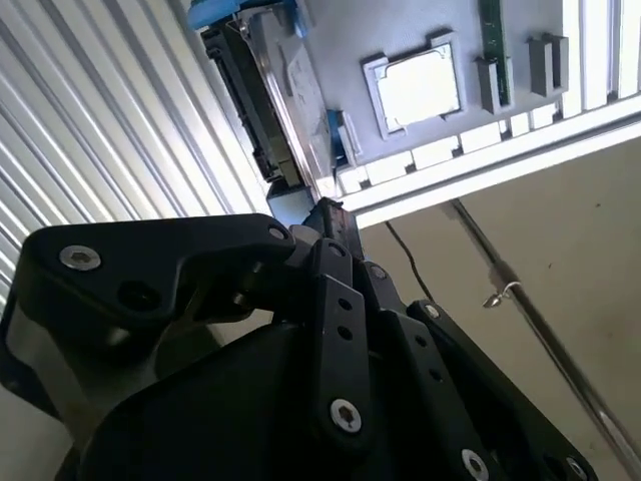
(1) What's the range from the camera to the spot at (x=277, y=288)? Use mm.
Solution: 110
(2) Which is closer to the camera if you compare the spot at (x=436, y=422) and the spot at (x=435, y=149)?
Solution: spot at (x=436, y=422)
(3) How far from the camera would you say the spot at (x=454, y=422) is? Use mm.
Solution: 73
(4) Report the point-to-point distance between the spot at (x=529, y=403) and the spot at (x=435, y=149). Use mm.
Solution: 256
